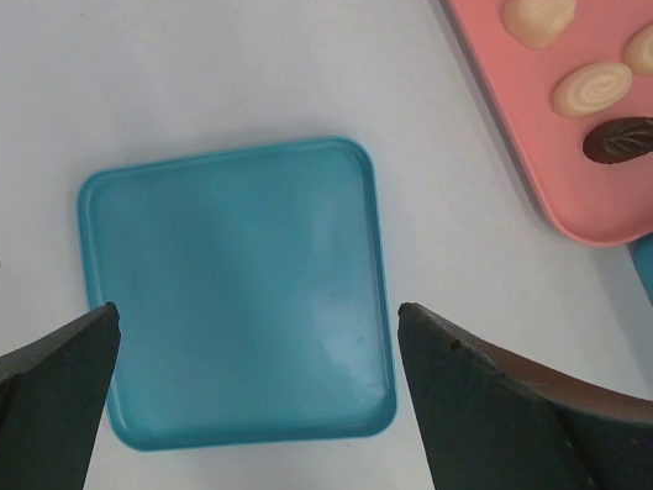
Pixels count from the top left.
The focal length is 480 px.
State the lateral offset of the dark chocolate with respect to the gripper tips.
A) 19.9 cm to the left
B) 19.9 cm to the right
=> B
How far is the pink tray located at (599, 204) in front of your fingers, counting only the direction they point?
A) 7.0 cm
B) 11.8 cm
C) 19.8 cm
D) 4.2 cm
=> B
If the gripper moves 5 cm in the direction it points, is it still short of the square teal lid located at (237, 259), or not?
A) Yes
B) No
=> A
For alignment with the pink tray, is a rightward move of the end effector required?
A) Yes
B) No
=> A
